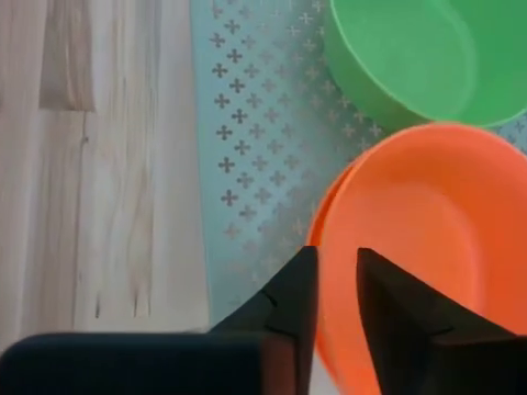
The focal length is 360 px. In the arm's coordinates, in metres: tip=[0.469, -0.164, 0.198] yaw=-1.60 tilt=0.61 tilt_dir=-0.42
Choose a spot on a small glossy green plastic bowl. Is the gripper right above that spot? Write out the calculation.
Small glossy green plastic bowl: pixel (435, 59)
Where the gripper would land: (257, 267)
Gap right in the image ≈ 0.076 m
Gap up in the image ≈ 0.112 m
Image right, in the arm's axes = (cos(yaw), sin(yaw)) = (cos(-1.60), sin(-1.60)) = (-0.029, -1.000)
Image up, in the arm's axes = (-sin(yaw), cos(yaw)) = (1.000, -0.029)
Move = gap right · image right + gap up · image up = 0.076 · (-0.029, -1.000) + 0.112 · (1.000, -0.029) = (0.110, -0.079) m
New position = tip + move = (0.469, -0.164) + (0.110, -0.079) = (0.579, -0.243) m
Distance to move = √(0.110² + (-0.079)²) = 0.135 m
Lined up (within 0.02 m)? 0.135 ≥ 0.02, so no
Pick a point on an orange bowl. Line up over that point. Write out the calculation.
Orange bowl: pixel (447, 202)
Where the gripper would land: (257, 267)
Gap right in the image ≈ 0.065 m
Gap up in the image ≈ 0.028 m
Image right, in the arm's axes = (cos(yaw), sin(yaw)) = (cos(-1.60), sin(-1.60)) = (-0.029, -1.000)
Image up, in the arm's axes = (-sin(yaw), cos(yaw)) = (1.000, -0.029)
Move = gap right · image right + gap up · image up = 0.065 · (-0.029, -1.000) + 0.028 · (1.000, -0.029) = (0.026, -0.066) m
New position = tip + move = (0.469, -0.164) + (0.026, -0.066) = (0.495, -0.230) m
Distance to move = √(0.026² + (-0.066)²) = 0.071 m
Lined up before the move (within 0.02 m)? 0.071 ≥ 0.02, so no
